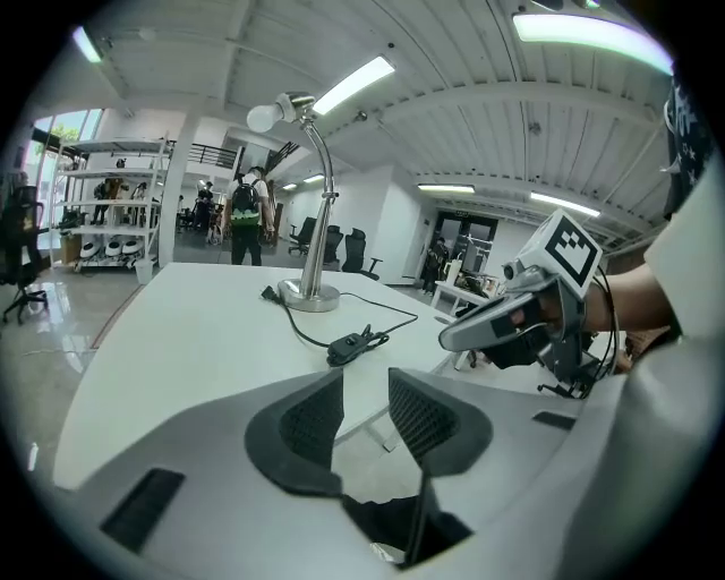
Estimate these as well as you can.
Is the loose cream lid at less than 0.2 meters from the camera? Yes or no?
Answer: There isn't a loose cream lid in this view.
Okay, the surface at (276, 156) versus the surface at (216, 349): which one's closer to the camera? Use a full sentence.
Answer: The surface at (276, 156) and the surface at (216, 349) differ in depth, and the closer of them is the surface at (216, 349).
